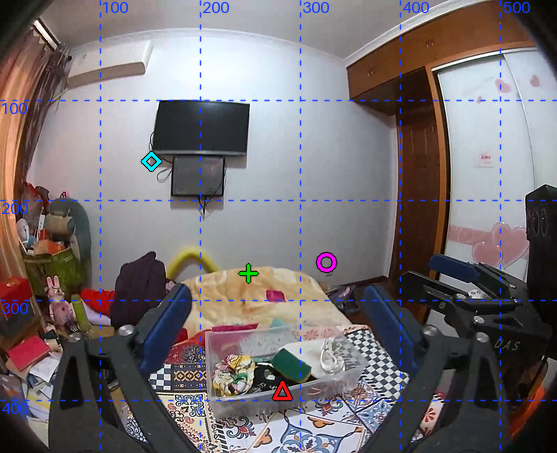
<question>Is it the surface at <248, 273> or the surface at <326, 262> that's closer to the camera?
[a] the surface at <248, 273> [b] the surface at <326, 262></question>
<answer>[a] the surface at <248, 273></answer>
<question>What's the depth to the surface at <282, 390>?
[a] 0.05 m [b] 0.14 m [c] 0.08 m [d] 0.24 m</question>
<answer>[d] 0.24 m</answer>
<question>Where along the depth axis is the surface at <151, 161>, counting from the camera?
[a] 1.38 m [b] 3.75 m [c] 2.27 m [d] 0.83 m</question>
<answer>[a] 1.38 m</answer>
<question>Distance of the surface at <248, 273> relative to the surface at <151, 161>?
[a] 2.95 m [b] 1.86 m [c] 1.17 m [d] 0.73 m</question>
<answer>[c] 1.17 m</answer>
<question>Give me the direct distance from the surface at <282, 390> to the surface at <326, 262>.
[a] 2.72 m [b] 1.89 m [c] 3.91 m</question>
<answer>[b] 1.89 m</answer>
